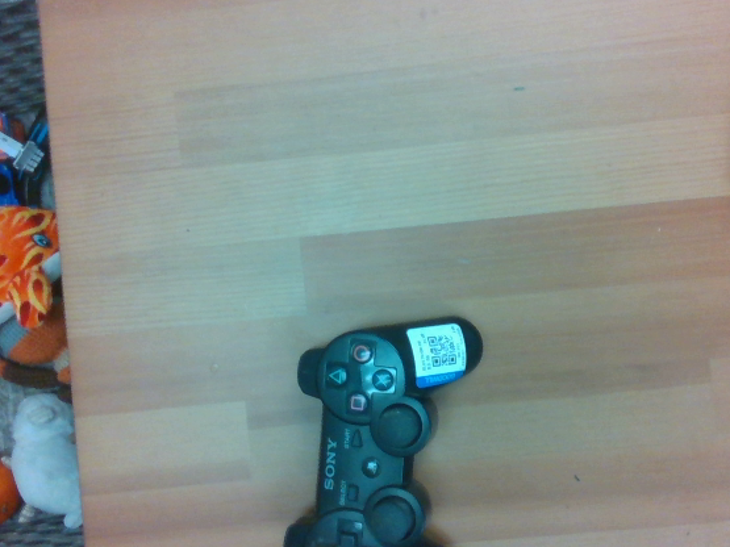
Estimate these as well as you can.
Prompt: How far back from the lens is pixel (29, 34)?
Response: Around 0.723 meters.

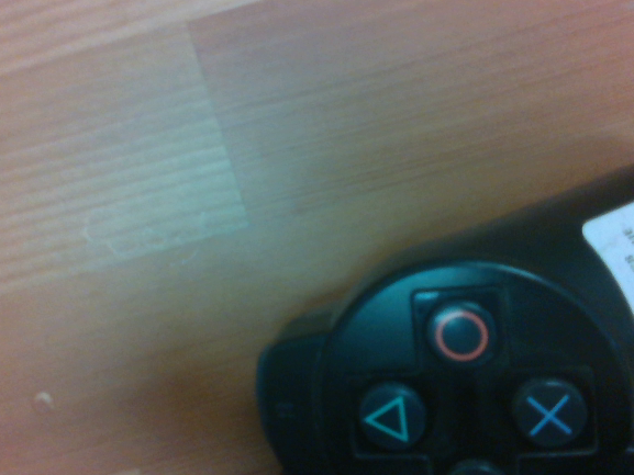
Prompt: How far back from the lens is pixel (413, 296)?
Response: Around 0.103 meters.

